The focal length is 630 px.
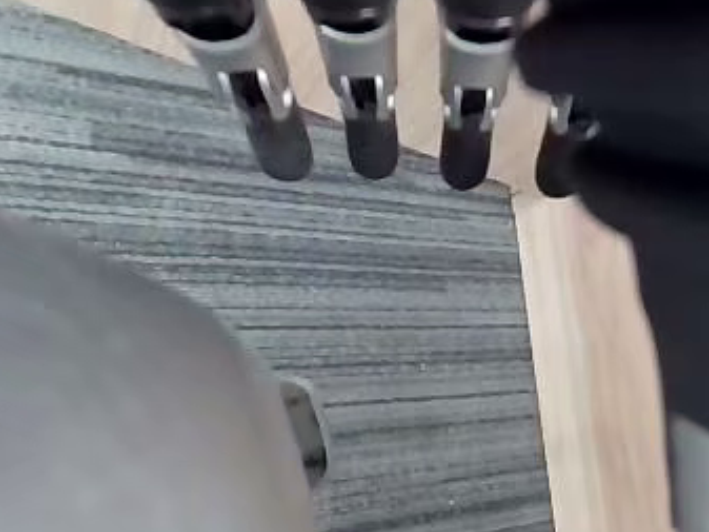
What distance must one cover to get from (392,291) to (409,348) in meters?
0.05

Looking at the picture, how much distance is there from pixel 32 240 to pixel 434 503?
1.545 feet

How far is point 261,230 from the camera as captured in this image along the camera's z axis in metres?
0.52

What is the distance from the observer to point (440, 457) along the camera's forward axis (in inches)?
20.40

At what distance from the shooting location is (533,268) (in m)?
0.58

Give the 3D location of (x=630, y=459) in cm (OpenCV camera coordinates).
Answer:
(23.8, 16.8, 51.3)

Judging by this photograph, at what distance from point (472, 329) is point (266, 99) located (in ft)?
1.42

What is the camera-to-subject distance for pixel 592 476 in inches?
19.98

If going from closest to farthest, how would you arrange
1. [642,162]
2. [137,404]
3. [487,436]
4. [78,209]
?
1. [642,162]
2. [137,404]
3. [78,209]
4. [487,436]

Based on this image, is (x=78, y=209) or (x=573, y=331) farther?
(x=573, y=331)

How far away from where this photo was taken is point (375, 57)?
119 millimetres

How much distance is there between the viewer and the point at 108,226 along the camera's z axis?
0.48 meters

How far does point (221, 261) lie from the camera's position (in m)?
0.50

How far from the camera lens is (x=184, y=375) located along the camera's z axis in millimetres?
95

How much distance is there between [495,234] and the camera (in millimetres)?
596

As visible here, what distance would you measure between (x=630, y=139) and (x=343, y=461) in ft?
1.55

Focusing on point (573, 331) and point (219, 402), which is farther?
point (573, 331)

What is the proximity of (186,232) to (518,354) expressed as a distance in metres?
0.30

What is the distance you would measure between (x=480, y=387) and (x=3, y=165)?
38.9 centimetres

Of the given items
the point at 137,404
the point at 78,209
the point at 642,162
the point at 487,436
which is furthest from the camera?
the point at 487,436

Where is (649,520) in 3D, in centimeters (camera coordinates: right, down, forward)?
(25.0, 21.8, 50.0)

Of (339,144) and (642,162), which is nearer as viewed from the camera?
(642,162)

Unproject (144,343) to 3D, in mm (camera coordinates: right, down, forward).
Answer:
(-28, 11, 93)
